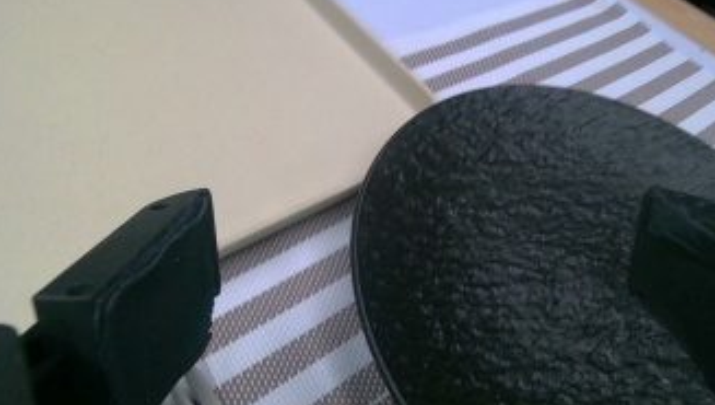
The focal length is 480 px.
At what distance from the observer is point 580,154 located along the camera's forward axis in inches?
9.25

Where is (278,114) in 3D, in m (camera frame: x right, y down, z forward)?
(-0.040, -0.045, 0.243)

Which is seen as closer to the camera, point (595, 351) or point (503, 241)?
point (595, 351)

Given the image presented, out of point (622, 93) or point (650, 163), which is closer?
point (650, 163)

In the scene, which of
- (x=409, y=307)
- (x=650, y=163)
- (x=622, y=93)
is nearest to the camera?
(x=409, y=307)

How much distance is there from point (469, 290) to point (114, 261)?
14.3 centimetres

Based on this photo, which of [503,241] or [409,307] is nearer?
[409,307]

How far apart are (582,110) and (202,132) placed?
195mm

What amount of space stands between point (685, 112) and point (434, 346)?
23.7 cm

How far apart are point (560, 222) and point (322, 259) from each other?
0.109 m

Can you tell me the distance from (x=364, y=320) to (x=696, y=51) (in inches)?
13.03

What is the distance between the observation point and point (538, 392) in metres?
0.165

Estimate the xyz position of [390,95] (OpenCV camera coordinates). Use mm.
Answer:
(18, -59, 259)

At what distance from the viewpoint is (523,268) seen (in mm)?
197

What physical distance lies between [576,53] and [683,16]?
0.513ft

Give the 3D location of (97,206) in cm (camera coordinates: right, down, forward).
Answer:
(-10.8, 0.2, 20.2)

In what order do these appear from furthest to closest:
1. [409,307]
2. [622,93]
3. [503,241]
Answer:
[622,93]
[503,241]
[409,307]

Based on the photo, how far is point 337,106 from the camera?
9.85 inches

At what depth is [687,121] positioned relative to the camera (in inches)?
10.90

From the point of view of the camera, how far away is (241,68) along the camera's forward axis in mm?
260

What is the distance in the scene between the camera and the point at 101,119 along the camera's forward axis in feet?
0.751

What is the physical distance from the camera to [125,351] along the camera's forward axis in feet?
0.217

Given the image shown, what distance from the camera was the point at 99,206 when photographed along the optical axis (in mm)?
202
